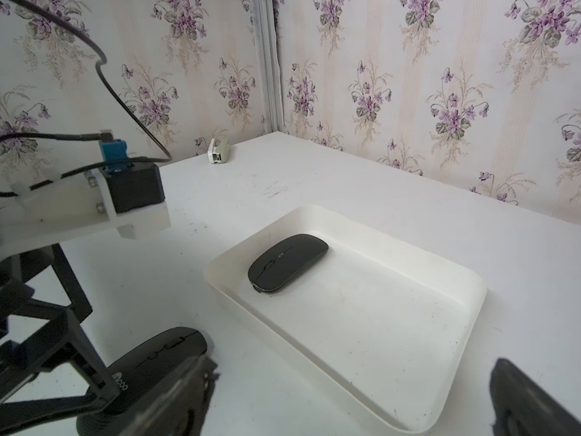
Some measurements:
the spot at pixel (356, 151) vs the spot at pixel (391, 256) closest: The spot at pixel (391, 256).
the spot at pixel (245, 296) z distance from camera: 14 in.
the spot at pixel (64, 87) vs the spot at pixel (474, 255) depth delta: 9 in.
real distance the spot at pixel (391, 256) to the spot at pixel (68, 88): 26 in.
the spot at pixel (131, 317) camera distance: 14 in.
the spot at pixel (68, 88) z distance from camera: 24 in.
